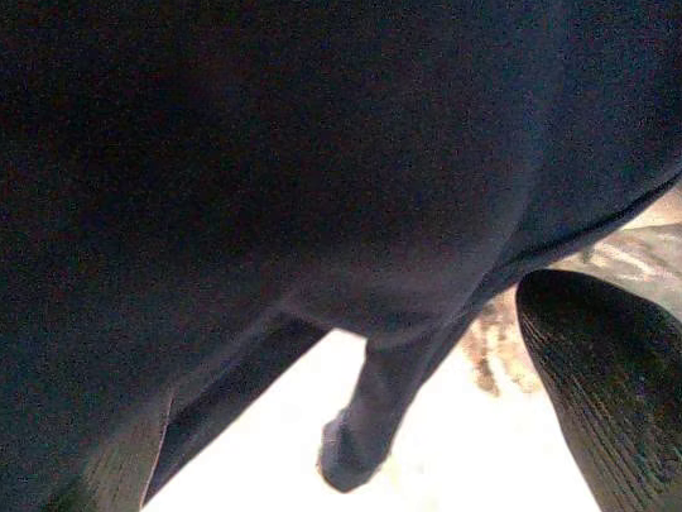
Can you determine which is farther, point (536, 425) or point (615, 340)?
point (536, 425)

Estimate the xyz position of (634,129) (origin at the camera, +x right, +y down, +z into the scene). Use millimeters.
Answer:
(54, -23, 95)

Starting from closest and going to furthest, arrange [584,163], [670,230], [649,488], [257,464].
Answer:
[649,488], [584,163], [257,464], [670,230]

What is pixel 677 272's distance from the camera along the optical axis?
0.91 meters

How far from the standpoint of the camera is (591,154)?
3.72 inches

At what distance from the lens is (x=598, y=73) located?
0.08m

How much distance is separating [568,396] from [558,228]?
0.04 meters

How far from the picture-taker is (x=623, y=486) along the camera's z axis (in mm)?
68

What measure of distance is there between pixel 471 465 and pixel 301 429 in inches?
9.37

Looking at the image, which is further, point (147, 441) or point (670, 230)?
point (670, 230)

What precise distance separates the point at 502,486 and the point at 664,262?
52.4 centimetres

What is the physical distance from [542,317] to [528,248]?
0.02m

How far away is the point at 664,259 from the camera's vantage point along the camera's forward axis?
36.46 inches

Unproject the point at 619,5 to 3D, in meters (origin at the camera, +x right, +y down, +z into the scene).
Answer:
(0.041, -0.037, 0.077)

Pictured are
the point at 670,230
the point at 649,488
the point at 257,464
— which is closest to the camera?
the point at 649,488

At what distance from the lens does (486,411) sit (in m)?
0.74

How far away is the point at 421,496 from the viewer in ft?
2.21

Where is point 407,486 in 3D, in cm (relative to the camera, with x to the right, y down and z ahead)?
(8.7, 30.3, 68.0)

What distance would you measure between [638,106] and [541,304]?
39mm

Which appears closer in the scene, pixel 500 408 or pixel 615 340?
pixel 615 340

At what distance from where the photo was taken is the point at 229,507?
0.66 meters

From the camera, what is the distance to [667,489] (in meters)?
0.06

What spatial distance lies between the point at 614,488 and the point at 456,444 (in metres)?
0.70
